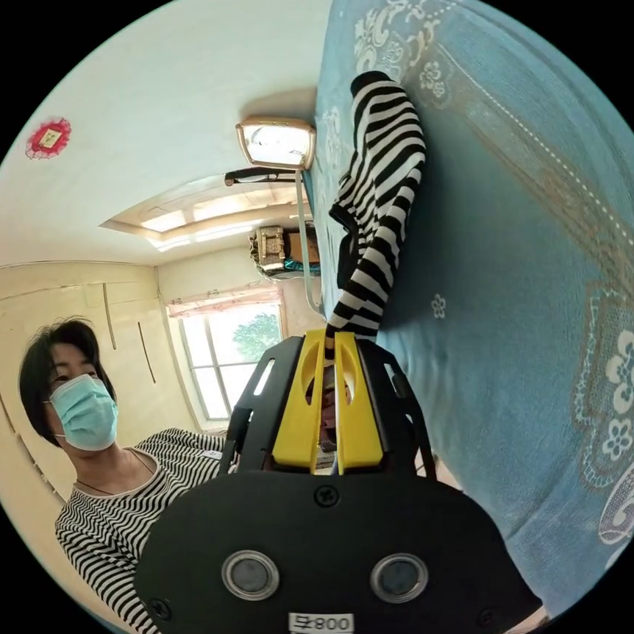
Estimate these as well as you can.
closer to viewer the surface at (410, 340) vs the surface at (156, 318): The surface at (410, 340).
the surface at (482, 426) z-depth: 11 centimetres.
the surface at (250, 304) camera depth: 336 centimetres.
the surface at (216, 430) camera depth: 381 centimetres.
